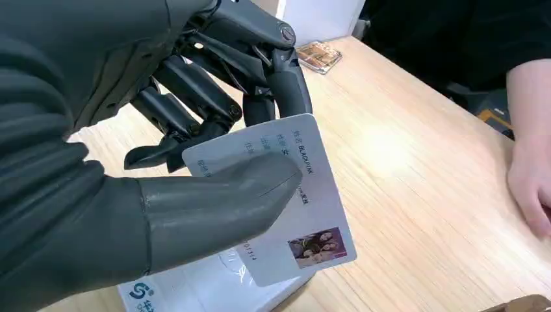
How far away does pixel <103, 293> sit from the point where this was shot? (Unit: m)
0.180 m

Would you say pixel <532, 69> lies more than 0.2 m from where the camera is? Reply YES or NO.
YES

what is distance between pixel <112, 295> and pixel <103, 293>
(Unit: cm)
0.6 cm

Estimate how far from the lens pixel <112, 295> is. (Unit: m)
0.180 m

